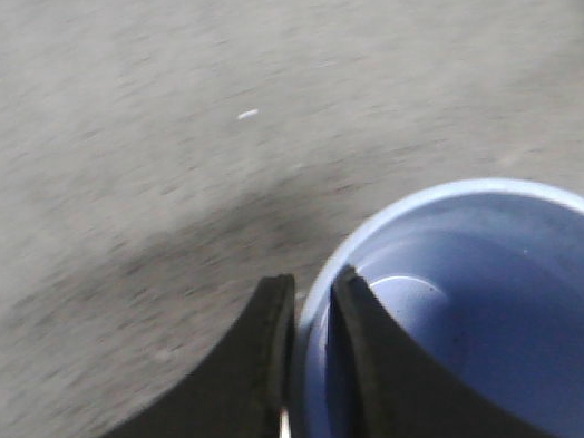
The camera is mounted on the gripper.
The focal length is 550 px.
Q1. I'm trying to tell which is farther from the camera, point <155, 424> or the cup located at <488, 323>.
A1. The cup located at <488, 323>, I'd say.

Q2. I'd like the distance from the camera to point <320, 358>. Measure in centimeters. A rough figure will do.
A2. That's 13 centimeters.

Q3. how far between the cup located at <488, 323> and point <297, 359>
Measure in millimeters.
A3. Roughly 89 millimeters.

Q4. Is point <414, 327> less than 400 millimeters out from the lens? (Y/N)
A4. Y

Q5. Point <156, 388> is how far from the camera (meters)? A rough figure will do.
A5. I'd say 0.24 meters.

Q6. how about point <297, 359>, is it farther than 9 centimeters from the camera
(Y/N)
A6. Y

